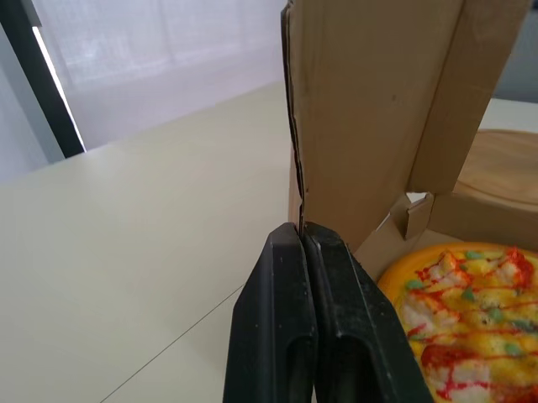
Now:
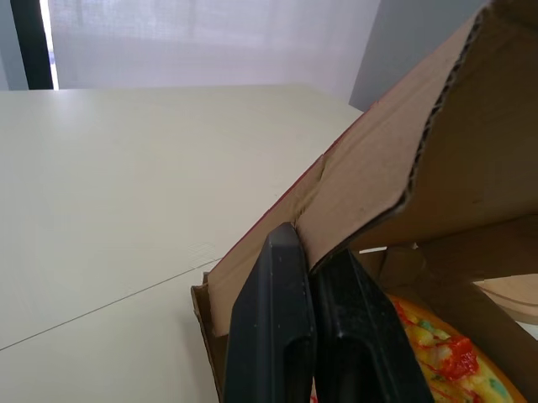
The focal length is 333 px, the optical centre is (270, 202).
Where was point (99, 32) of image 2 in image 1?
[105, 85]
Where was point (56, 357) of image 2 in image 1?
[198, 350]
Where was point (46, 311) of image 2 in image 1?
[173, 319]
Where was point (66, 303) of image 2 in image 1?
[186, 309]
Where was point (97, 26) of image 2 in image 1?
[102, 80]
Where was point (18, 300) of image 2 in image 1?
[148, 317]
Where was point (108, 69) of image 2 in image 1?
[121, 115]
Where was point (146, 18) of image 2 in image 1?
[141, 59]
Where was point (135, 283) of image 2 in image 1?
[233, 279]
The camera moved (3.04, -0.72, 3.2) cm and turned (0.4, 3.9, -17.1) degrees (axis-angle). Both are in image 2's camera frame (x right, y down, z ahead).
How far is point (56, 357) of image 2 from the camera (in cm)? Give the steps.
Same point in image 1: (198, 350)
Lens distortion: small
Without the rotation = (198, 350) rotated by (-0.4, -3.9, 17.1) degrees = (132, 324)
Shift in x = 132 - 56 = 76 px
Pixels from centre = 132 - 270 = -138 px
Depth = (focal length * move right - pixels from centre * move ahead) / shift = (333 * 3.04 - (-138) * 3.2) / 76 = (1012.32 - (-441.6)) / 76 = 1453.92 / 76 = 19.1 cm
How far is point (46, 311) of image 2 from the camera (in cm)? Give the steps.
Same point in image 1: (173, 319)
Lens distortion: small
Without the rotation = (173, 319) rotated by (-0.4, -3.9, 17.1) degrees = (116, 287)
Shift in x = 116 - 46 = 70 px
Pixels from centre = 116 - 270 = -154 px
Depth = (focal length * move right - pixels from centre * move ahead) / shift = (333 * 3.04 - (-154) * 3.2) / 70 = (1012.32 - (-492.8)) / 70 = 1505.12 / 70 = 21.5 cm
